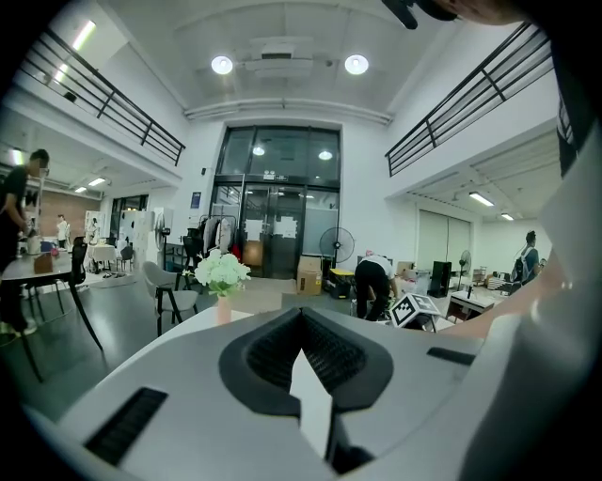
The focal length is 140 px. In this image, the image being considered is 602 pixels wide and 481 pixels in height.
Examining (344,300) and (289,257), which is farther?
(289,257)

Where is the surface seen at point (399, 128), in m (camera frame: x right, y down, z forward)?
(2.918, -3.254, 3.079)

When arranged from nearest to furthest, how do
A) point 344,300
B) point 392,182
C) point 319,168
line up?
point 344,300 → point 392,182 → point 319,168

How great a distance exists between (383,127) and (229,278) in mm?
6055

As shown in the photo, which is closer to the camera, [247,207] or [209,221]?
[209,221]

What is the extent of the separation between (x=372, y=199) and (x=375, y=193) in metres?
0.206

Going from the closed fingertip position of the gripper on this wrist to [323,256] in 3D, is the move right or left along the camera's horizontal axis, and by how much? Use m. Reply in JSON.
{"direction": "right", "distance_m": 0.622}

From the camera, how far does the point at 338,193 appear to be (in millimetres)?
4049

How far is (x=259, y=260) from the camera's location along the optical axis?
12.989 feet

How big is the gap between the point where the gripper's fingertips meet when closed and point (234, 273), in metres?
0.417

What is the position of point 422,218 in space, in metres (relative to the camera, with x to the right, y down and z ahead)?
(3.962, -0.641, 3.770)

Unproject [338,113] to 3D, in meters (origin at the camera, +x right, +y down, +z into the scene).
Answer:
(1.197, -3.968, 3.583)

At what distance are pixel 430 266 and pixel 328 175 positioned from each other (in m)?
4.526

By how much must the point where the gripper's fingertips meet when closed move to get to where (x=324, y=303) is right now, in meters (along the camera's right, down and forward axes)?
(0.463, 1.258, 2.558)

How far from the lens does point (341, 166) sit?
3.874 metres

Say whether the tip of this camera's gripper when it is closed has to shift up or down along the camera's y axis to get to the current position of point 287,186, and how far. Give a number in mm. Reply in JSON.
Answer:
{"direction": "up", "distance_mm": 1558}

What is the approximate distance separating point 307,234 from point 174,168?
4522 mm

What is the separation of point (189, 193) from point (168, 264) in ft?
7.177

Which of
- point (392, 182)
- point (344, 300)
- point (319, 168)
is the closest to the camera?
point (344, 300)

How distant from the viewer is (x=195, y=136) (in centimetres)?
360.7

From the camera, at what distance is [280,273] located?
3.977 metres

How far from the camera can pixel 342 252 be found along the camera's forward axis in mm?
3739

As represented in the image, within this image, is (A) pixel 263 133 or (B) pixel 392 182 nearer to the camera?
(B) pixel 392 182

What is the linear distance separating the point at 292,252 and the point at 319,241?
82.5 centimetres

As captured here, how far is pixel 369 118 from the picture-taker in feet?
11.639

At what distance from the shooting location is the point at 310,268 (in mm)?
3233

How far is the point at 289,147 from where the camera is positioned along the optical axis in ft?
13.437
